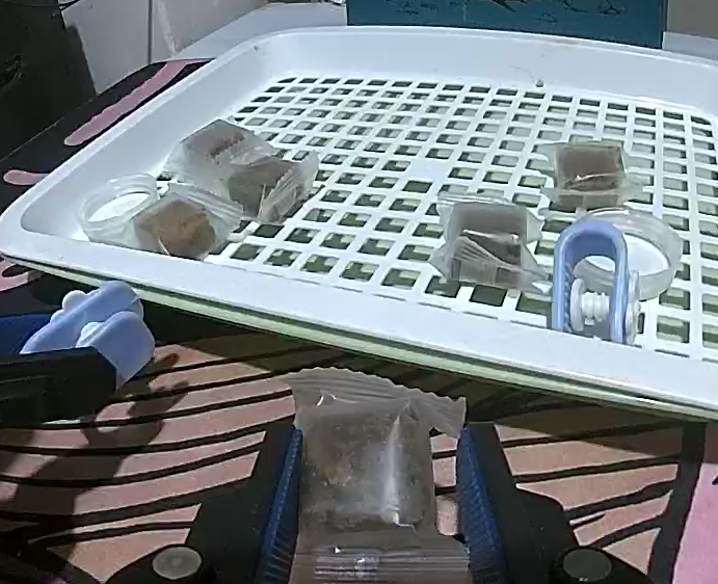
closest to lens, pixel (293, 132) or pixel (247, 550):
pixel (247, 550)
closest to lens, pixel (532, 285) or pixel (11, 133):
pixel (532, 285)
closest to lens, pixel (673, 238) or pixel (636, 195):
pixel (673, 238)
pixel (183, 494) camera range:
17.7 cm
dist pixel (636, 195) to pixel (532, 285):
8.1 cm
est. distance pixel (11, 133) to pixel (293, 132):
32.3 cm
